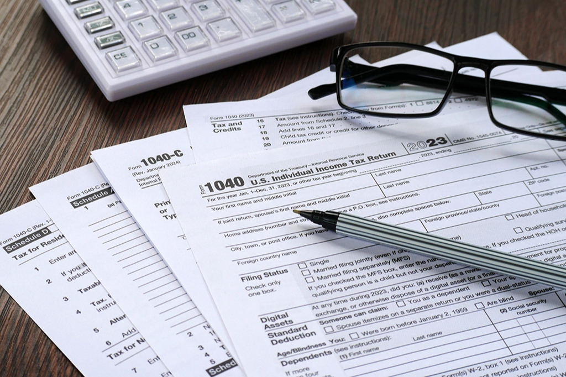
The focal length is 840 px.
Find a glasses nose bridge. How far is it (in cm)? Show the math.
Position in the image: (471, 63)
Endpoints: (455, 62), (489, 64)
Apparent span = √((489 − 455)² + (64 − 62)²) = 34 px
Physical span ≈ 1.6 cm
Depth = focal length × physical span ÷ apparent span = 840 × 1.6 ÷ 34 = 39.5 cm
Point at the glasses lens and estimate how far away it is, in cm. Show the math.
Position in the image: (394, 80)
Endpoints: (340, 80), (449, 80)
Apparent span = 449 − 340 = 109 px
Physical span ≈ 5.2 cm
Depth = focal length × physical span ÷ apparent span = 840 × 5.2 ÷ 109 = 40.1 cm
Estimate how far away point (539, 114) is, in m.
0.40
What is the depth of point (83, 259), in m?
0.33
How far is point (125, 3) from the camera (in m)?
0.39
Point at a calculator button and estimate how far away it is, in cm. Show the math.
Position in the image: (192, 39)
Endpoints: (174, 37), (209, 42)
Apparent span = √((209 − 174)² + (42 − 37)²) = 35 px
Physical span ≈ 1.6 cm
Depth = focal length × physical span ÷ apparent span = 840 × 1.6 ÷ 35 = 38.4 cm
